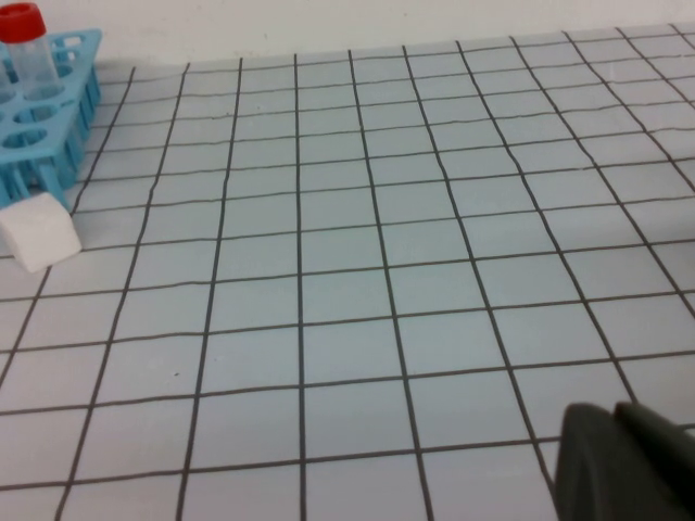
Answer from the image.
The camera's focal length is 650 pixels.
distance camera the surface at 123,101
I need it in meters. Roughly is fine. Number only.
0.49

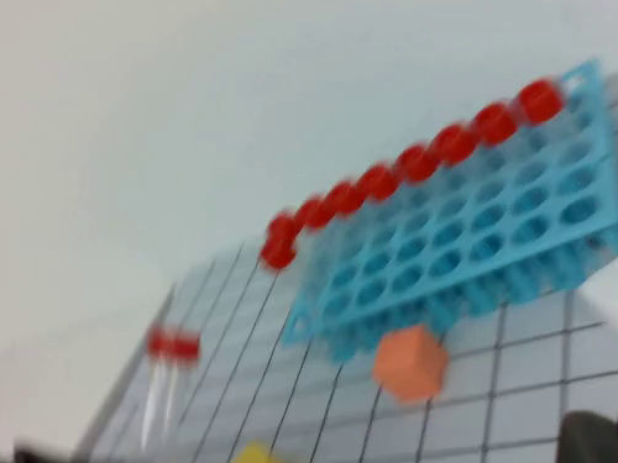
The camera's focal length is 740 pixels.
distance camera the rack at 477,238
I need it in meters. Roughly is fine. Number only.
0.49

